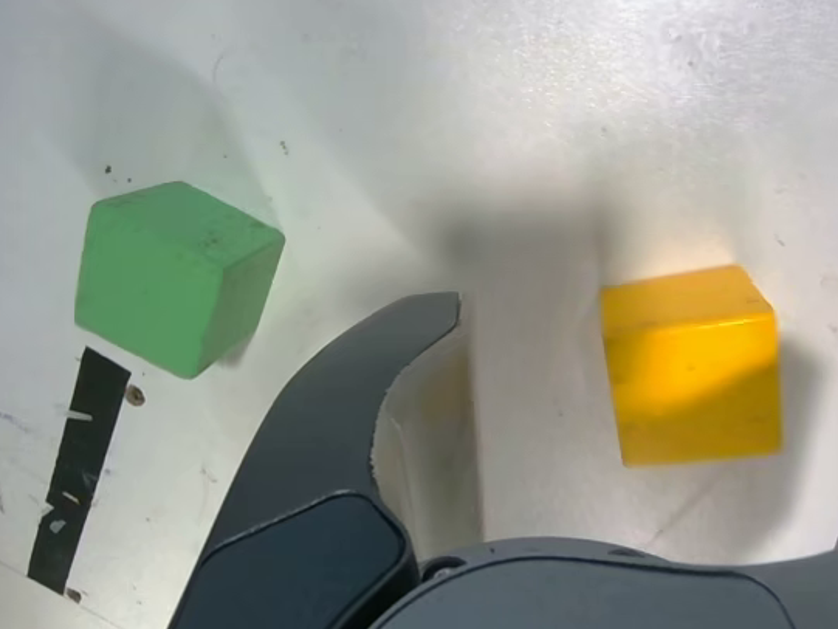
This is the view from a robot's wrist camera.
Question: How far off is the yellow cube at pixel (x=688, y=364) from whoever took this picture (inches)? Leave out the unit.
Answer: 5.9

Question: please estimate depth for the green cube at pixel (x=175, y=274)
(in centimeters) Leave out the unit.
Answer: 16.5

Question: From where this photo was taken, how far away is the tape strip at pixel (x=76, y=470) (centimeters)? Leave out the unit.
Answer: 26.1

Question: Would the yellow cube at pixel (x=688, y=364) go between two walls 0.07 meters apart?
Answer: Yes.

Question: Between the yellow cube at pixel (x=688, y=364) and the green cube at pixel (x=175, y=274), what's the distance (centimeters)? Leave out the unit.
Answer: 13.8

